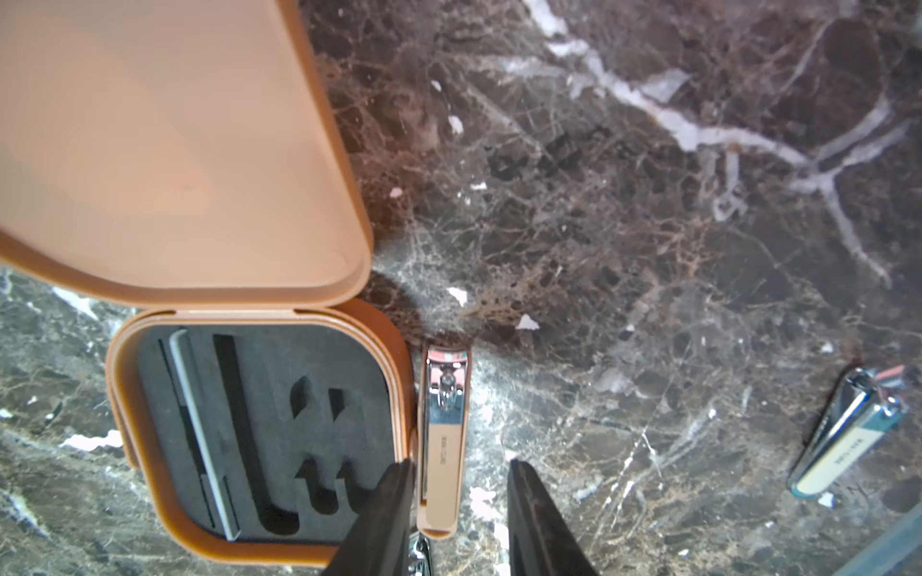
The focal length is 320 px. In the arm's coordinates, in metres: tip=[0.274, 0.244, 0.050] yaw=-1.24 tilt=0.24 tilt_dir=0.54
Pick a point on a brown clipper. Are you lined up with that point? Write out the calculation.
Brown clipper: pixel (444, 448)
Where the gripper would land: (462, 422)
Offset right in the picture: about -0.007 m
Offset up in the picture: about -0.011 m
Picture right, in the arm's axes = (cos(yaw), sin(yaw)) = (cos(-1.24), sin(-1.24)) = (0.325, -0.946)
Picture up, in the arm's axes = (-sin(yaw), cos(yaw)) = (0.946, 0.325)
Move = offset right * picture right + offset up * picture up = -0.007 * (0.325, -0.946) + (-0.011) * (0.946, 0.325) = (-0.013, 0.003) m
Goal = tip + move = (0.274, 0.244) + (-0.013, 0.003) = (0.261, 0.247) m
Length of the move = sqrt((-0.013)^2 + 0.003^2) = 0.013 m
Lined up (within 0.02 m)? 0.013 < 0.02, so yes
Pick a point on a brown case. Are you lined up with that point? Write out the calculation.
Brown case: pixel (259, 429)
Where the gripper would land: (462, 422)
Offset right in the picture: about -0.080 m
Offset up in the picture: about -0.006 m
Picture right, in the arm's axes = (cos(yaw), sin(yaw)) = (cos(-1.24), sin(-1.24)) = (0.325, -0.946)
Picture up, in the arm's axes = (-sin(yaw), cos(yaw)) = (0.946, 0.325)
Move = offset right * picture right + offset up * picture up = -0.080 * (0.325, -0.946) + (-0.006) * (0.946, 0.325) = (-0.032, 0.074) m
Goal = tip + move = (0.274, 0.244) + (-0.032, 0.074) = (0.242, 0.318) m
Length of the move = sqrt((-0.032)^2 + 0.074^2) = 0.081 m
Lined up (within 0.02 m)? 0.081 >= 0.02, so no
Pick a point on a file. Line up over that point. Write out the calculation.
File: pixel (204, 433)
Where the gripper would land: (462, 422)
Offset right in the picture: about -0.101 m
Offset up in the picture: about -0.008 m
Picture right, in the arm's axes = (cos(yaw), sin(yaw)) = (cos(-1.24), sin(-1.24)) = (0.325, -0.946)
Picture up, in the arm's axes = (-sin(yaw), cos(yaw)) = (0.946, 0.325)
Move = offset right * picture right + offset up * picture up = -0.101 * (0.325, -0.946) + (-0.008) * (0.946, 0.325) = (-0.040, 0.093) m
Goal = tip + move = (0.274, 0.244) + (-0.040, 0.093) = (0.234, 0.337) m
Length of the move = sqrt((-0.040)^2 + 0.093^2) = 0.101 m
Lined up before moving (within 0.02 m)? 0.101 >= 0.02, so no
